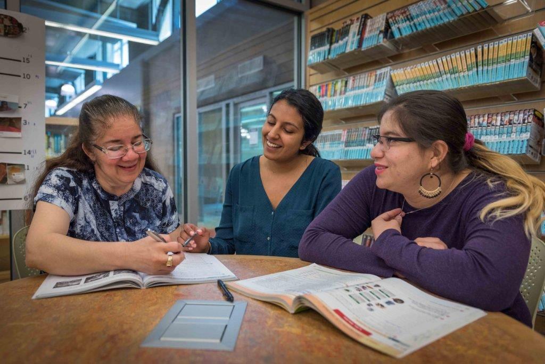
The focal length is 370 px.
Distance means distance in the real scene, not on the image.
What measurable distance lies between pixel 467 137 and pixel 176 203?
9.07 feet

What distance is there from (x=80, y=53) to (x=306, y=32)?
243 centimetres

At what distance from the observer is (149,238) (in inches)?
40.4

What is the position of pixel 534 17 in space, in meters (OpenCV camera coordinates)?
(1.74, -1.10, 2.49)

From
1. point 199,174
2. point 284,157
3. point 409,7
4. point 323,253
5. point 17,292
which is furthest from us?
point 199,174

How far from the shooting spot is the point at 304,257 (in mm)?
1269

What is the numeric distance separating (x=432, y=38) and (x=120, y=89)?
2635 millimetres

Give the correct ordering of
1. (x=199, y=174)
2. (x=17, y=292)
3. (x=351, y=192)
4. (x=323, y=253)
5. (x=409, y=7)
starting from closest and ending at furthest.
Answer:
1. (x=17, y=292)
2. (x=323, y=253)
3. (x=351, y=192)
4. (x=409, y=7)
5. (x=199, y=174)

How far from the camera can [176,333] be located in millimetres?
681

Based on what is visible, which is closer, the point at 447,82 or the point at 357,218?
the point at 357,218

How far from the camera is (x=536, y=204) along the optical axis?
1048 mm

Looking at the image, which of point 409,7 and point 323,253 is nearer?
point 323,253

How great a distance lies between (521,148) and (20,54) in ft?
10.5

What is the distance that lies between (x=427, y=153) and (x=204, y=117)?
9.81 feet

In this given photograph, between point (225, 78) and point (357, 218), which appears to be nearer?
point (357, 218)

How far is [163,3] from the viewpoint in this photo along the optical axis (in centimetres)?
344

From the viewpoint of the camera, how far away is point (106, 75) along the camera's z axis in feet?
10.2

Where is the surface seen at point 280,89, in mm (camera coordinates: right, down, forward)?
(95, -1067, 4328)

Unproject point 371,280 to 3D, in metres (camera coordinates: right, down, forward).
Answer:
(0.25, 0.25, 0.95)

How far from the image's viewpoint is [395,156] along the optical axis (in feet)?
4.10

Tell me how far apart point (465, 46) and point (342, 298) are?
2769mm

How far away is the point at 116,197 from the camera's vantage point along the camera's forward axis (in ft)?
4.68

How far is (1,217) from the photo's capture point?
8.18ft
